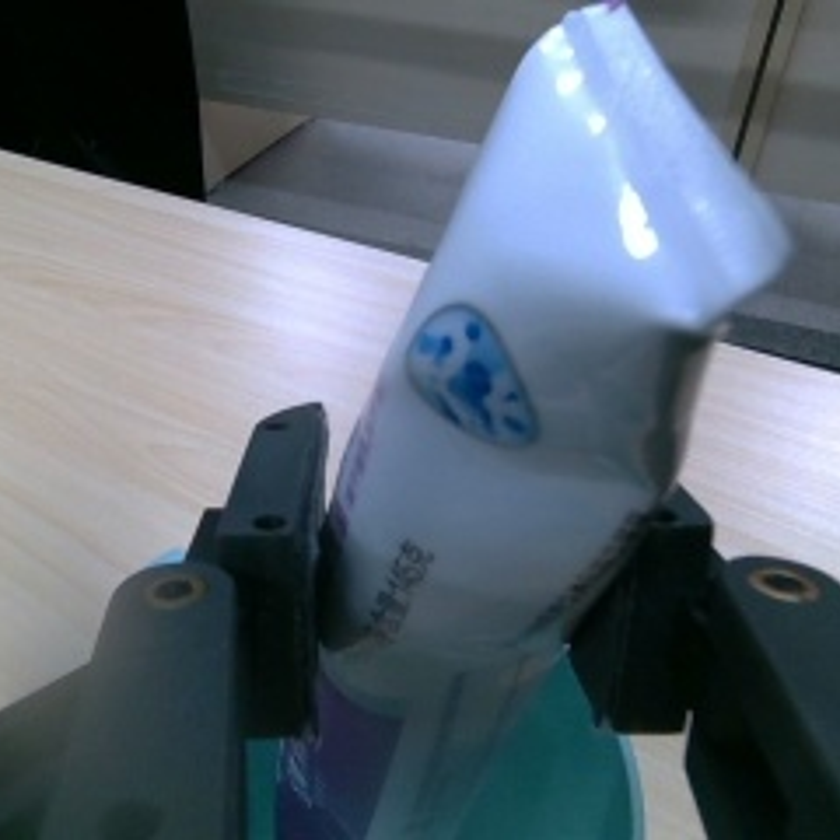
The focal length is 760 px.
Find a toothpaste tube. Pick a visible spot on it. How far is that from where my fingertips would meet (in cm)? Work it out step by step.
Where the fingertips would meet: pixel (422, 463), depth ~ 11.2 cm
Toothpaste tube: pixel (614, 239), depth ~ 5.8 cm
Forward = object depth - fingertip depth = 5.8 - 11.2 = -5.4 cm
Right of the fingertips ~ 1.0 cm
Down from the fingertips ~ -2.0 cm
Straight-line distance = sqrt(forward**2 + right**2 + down**2) = sqrt((-5.4)**2 + 1.0**2 + (-2.0)**2) = 5.8 cm
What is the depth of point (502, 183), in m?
0.064
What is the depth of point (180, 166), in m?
1.410
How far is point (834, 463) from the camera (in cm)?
29.4
